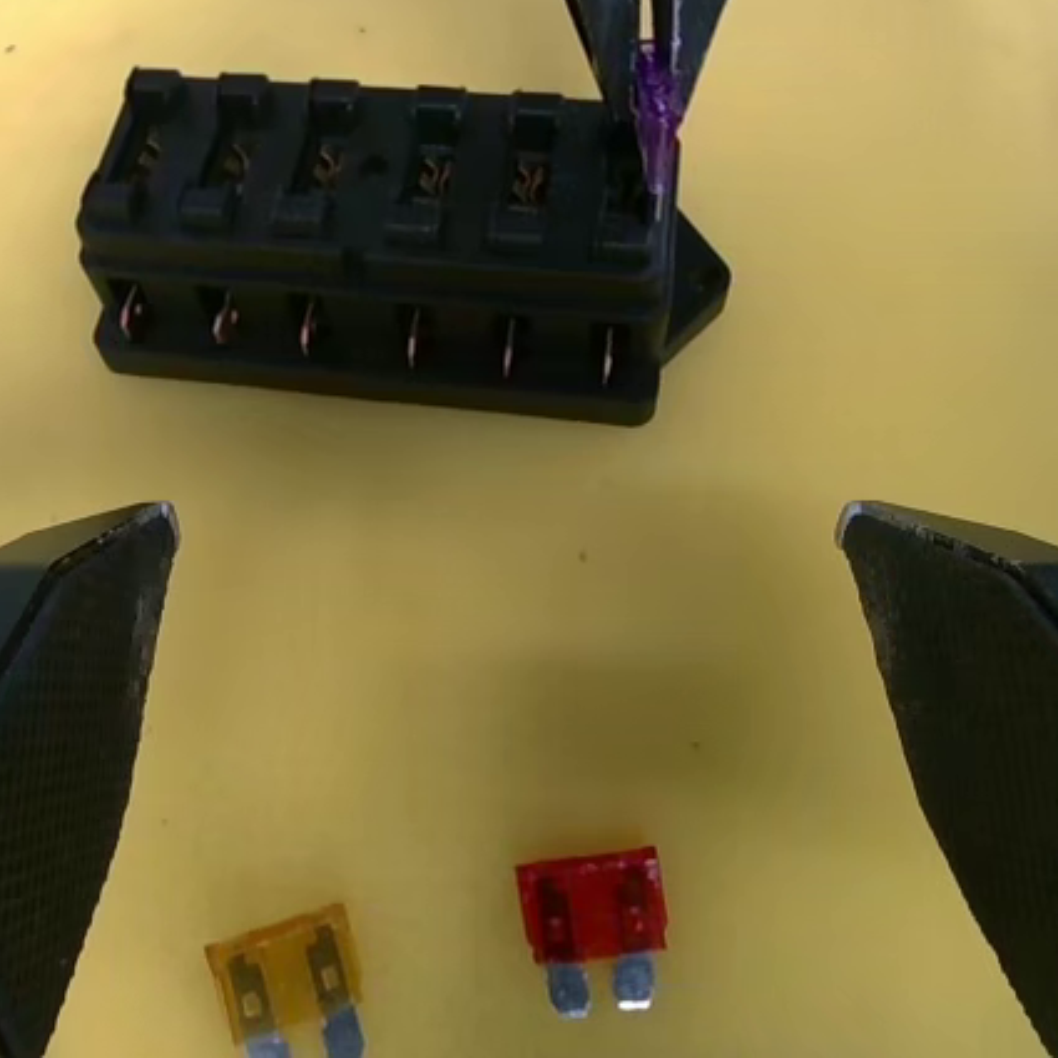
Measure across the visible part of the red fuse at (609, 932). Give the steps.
Real size ~ 1.7 cm
Endpoints: (529, 943), (665, 925)
Size in the image = sqrt((665 - 529)**2 + (943 - 925)**2) = 137 px
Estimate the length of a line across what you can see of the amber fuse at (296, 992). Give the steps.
Real size ~ 1.7 cm
Endpoints: (227, 1010), (357, 977)
Size in the image = sqrt((357 - 227)**2 + (1010 - 977)**2) = 134 px
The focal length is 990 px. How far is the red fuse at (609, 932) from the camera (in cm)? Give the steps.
Distance = focal length * real size / size in the image = 990 * 1.7 / 137 = 12.3 cm
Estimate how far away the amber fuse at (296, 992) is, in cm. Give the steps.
Distance = focal length * real size / size in the image = 990 * 1.7 / 134 = 12.6 cm
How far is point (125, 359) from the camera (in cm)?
16.1
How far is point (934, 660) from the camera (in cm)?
8.5
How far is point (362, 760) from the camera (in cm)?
13.6
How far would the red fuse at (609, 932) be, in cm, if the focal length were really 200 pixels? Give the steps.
Distance = focal length * real size / size in the image = 200 * 1.7 / 137 = 2.5 cm
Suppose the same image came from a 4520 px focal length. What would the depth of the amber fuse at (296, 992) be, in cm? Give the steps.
Distance = focal length * real size / size in the image = 4520 * 1.7 / 134 = 57.3 cm
